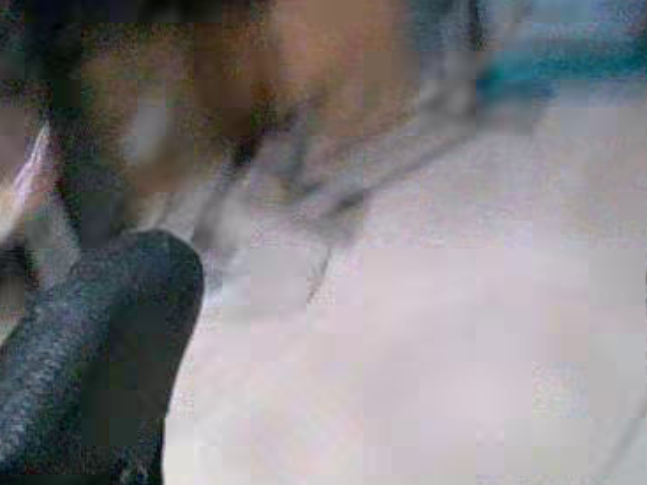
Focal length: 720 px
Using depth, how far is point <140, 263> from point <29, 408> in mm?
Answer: Somewhere around 24 millimeters.
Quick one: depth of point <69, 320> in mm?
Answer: That's 71 millimeters.
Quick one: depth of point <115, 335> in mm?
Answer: Around 75 millimeters.
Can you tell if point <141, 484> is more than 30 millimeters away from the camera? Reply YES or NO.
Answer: YES
